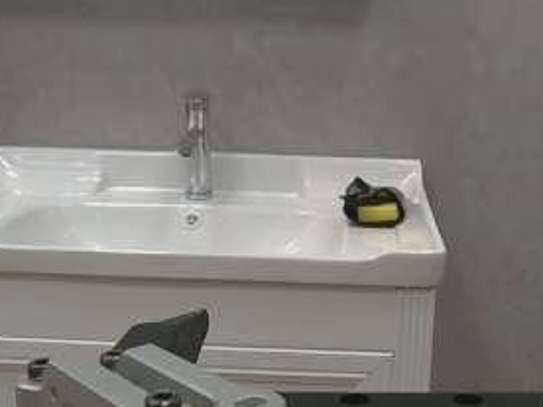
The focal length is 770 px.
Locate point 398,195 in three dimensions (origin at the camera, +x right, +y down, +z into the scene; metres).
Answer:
(0.206, -0.013, 1.236)

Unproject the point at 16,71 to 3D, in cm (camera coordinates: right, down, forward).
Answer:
(-46.6, -24.5, 145.8)

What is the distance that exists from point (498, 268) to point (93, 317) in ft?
2.528

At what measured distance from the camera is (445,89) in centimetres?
137.3

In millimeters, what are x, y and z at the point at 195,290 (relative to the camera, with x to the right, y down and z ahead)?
(-96, 111, 1024)

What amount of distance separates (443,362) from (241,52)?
2.344ft

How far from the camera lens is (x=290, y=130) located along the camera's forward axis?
4.678 feet

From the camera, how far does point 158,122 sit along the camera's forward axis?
1450 millimetres

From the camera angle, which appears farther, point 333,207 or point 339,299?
point 333,207

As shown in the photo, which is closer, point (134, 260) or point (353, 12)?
point (134, 260)

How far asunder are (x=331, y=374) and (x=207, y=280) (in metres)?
0.206

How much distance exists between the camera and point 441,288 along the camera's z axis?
1.468m

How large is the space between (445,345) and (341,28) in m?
0.641

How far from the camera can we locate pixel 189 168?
1.383 metres

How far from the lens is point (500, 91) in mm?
1360

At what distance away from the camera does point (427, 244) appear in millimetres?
1046

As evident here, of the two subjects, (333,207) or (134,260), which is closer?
(134,260)

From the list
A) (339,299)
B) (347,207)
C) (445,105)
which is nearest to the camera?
(339,299)

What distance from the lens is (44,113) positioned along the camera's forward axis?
1.471 meters

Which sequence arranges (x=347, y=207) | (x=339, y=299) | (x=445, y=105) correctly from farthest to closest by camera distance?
(x=445, y=105) > (x=347, y=207) > (x=339, y=299)

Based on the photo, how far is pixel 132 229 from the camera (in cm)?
136.3

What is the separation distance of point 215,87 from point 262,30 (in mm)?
137

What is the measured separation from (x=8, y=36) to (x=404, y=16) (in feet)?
2.370
